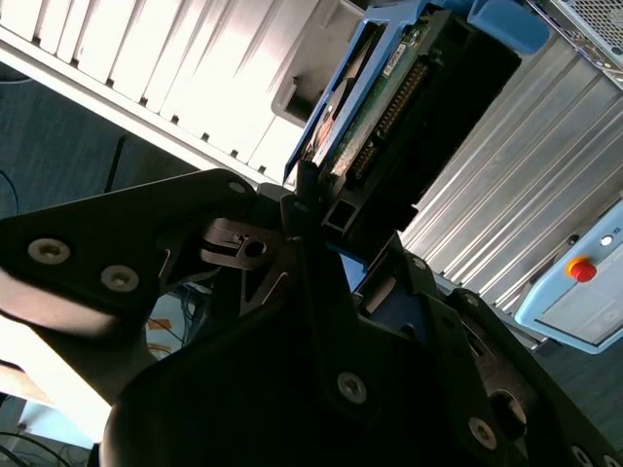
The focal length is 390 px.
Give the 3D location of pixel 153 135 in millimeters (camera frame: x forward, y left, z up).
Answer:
(467, 192, 117)

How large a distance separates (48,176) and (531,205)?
4.894ft

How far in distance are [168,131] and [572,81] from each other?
489 millimetres

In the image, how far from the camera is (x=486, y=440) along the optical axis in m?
0.069

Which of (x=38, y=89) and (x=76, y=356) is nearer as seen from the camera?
(x=76, y=356)

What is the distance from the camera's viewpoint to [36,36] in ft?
1.350

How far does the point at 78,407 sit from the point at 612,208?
618 mm

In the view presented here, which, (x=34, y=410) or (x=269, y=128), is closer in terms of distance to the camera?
(x=269, y=128)

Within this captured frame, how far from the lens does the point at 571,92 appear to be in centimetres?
46.1

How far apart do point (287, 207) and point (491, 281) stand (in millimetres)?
576

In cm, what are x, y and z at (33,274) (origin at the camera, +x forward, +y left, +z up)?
(6.6, 4.8, -0.8)

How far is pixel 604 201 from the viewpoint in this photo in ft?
1.767

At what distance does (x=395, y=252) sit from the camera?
0.131 meters

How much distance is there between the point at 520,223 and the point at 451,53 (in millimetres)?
523

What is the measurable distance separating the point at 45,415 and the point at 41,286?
7.256 feet

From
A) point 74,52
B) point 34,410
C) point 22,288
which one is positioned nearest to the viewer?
point 22,288

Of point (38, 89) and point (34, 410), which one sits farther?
point (34, 410)

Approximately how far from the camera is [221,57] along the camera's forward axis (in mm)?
428

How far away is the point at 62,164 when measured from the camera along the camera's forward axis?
1332mm

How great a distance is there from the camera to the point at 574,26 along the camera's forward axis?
1.251 ft

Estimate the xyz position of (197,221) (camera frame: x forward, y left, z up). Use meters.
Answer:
(0.098, 0.029, 0.003)

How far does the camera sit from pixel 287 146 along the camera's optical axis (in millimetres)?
482

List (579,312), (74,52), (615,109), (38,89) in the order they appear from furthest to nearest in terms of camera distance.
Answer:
1. (38,89)
2. (579,312)
3. (615,109)
4. (74,52)
